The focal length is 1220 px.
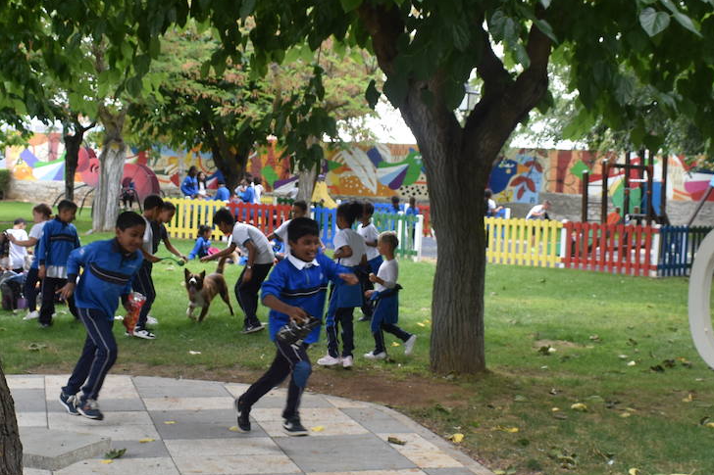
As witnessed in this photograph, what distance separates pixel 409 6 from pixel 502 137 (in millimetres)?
2468

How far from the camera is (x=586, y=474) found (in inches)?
308

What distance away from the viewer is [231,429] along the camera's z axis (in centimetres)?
885

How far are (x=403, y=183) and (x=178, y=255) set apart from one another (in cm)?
3220

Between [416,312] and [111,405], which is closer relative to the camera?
[111,405]

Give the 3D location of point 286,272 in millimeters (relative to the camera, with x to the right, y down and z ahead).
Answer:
(-502, 253, 8683)

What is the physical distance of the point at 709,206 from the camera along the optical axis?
47337 millimetres

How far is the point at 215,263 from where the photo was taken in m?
23.9

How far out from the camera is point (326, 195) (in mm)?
45138

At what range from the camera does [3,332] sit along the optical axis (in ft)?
44.1

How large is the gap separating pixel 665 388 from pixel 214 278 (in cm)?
578

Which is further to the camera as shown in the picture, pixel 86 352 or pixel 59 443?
pixel 86 352

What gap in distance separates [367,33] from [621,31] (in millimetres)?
3017

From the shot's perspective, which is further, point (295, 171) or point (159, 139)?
point (159, 139)

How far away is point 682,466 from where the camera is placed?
803cm

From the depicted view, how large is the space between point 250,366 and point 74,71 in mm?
3283

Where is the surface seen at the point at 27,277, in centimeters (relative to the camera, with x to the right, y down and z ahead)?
(-401, 49, 1472)

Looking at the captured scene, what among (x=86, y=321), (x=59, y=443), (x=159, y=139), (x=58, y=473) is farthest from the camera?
(x=159, y=139)

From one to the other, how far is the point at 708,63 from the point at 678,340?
628 centimetres

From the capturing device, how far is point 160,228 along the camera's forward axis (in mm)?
15620

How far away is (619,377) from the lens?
39.0ft

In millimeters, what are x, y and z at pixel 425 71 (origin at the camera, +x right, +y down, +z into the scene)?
(416, -1020, 7529)

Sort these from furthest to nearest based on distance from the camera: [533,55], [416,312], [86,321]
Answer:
[416,312] > [533,55] > [86,321]
